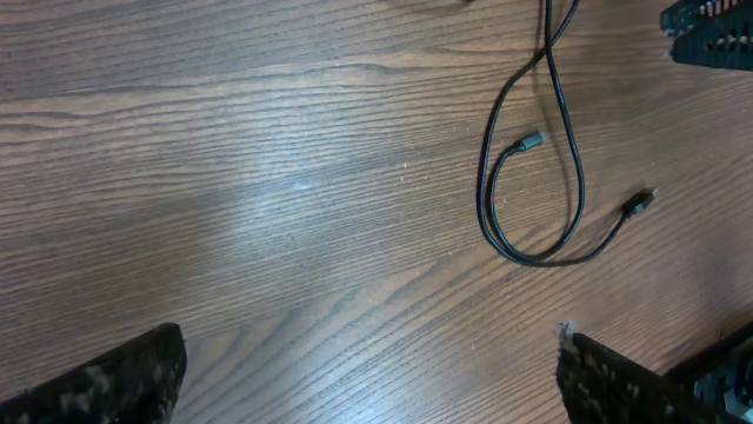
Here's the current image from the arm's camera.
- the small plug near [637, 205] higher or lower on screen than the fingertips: Higher.
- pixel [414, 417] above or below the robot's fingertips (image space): Below.
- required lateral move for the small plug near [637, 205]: Right.
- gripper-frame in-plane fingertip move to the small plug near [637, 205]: Right by 25.8cm; down by 8.8cm.
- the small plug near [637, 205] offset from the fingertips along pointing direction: 27.2cm.
